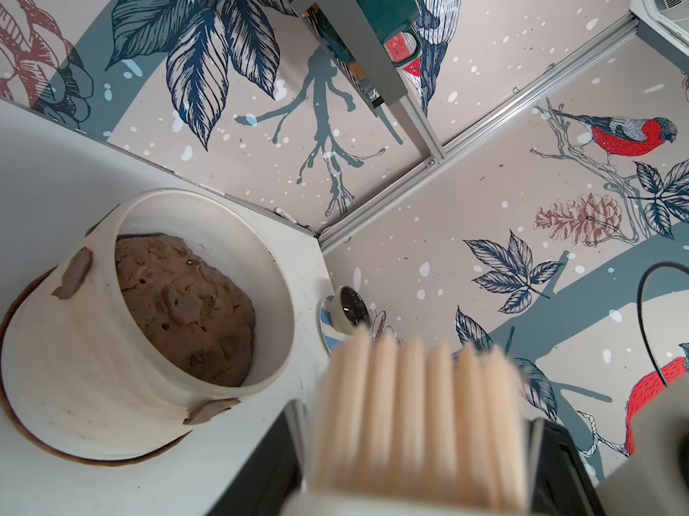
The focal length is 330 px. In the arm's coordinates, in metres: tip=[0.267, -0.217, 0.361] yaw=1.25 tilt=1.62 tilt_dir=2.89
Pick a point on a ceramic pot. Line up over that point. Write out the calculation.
Ceramic pot: at (91, 359)
Where the gripper would land: (386, 415)
Error right in the image ≈ -0.055 m
Error up in the image ≈ 0.114 m
Image right, in the arm's axes = (cos(yaw), sin(yaw)) = (cos(1.25), sin(1.25)) = (0.315, 0.949)
Image up, in the arm's axes = (-sin(yaw), cos(yaw)) = (-0.949, 0.315)
Move = error right × image right + error up × image up = -0.055 × (0.315, 0.949) + 0.114 × (-0.949, 0.315) = (-0.126, -0.016) m
Goal = tip + move = (0.267, -0.217) + (-0.126, -0.016) = (0.141, -0.233) m
Distance to move = √((-0.126)² + (-0.016)²) = 0.127 m
Already lined up (within 0.02 m)? 0.127 ≥ 0.02, so no
